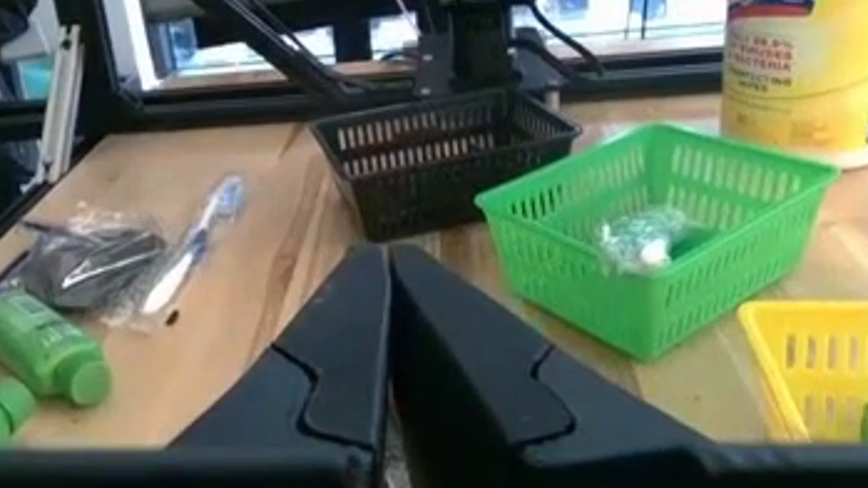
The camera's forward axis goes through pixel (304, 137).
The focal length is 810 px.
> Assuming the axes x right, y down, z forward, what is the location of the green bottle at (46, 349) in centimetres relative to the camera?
(-13.4, 10.5, 39.5)
